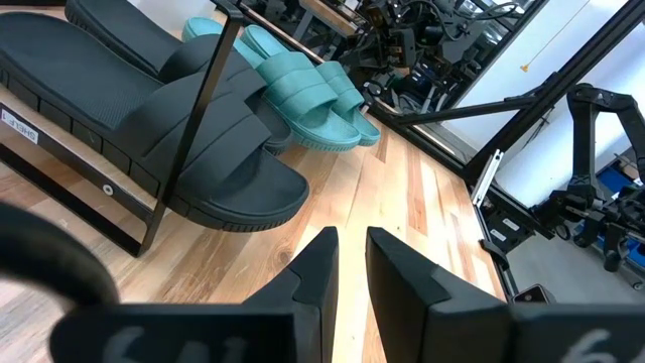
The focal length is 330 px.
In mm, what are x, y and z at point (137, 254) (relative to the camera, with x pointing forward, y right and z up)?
(238, -138, -51)

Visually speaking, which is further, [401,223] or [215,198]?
[401,223]

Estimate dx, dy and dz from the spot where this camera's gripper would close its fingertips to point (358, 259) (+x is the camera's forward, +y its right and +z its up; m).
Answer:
(0.261, 0.028, -0.066)

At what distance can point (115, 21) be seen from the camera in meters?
0.319

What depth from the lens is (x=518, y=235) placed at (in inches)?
33.96

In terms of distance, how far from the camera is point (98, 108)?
0.215 metres

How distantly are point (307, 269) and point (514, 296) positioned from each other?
0.526 metres

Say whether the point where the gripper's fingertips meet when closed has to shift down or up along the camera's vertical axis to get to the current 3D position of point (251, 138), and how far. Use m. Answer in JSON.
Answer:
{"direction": "up", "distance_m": 0.053}

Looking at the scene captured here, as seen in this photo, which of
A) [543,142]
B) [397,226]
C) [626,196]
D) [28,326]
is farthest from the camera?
[543,142]

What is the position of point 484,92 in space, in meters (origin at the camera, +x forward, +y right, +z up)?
(3.951, 1.939, 1.124)

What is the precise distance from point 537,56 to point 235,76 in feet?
14.353

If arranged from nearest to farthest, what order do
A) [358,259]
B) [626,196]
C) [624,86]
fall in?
[358,259], [626,196], [624,86]

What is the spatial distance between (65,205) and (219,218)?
0.404ft

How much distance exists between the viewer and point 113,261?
0.225 m

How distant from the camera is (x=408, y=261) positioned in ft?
0.254

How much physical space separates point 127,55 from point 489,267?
57.5 centimetres

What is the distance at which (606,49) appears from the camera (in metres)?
0.645

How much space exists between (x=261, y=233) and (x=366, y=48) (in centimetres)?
43.4

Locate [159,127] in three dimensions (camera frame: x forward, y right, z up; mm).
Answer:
(192, -98, 34)

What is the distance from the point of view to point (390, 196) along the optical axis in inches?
21.05

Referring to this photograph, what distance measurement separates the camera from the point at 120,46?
0.994ft

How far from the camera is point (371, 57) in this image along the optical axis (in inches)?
24.09

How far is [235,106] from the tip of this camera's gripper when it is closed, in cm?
17.9

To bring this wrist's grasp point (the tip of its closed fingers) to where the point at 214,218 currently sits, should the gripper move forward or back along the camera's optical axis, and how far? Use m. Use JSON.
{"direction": "forward", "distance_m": 0.103}

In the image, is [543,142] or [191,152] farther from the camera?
[543,142]

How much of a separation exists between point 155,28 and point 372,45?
1.231 feet

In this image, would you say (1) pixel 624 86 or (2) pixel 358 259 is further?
(1) pixel 624 86
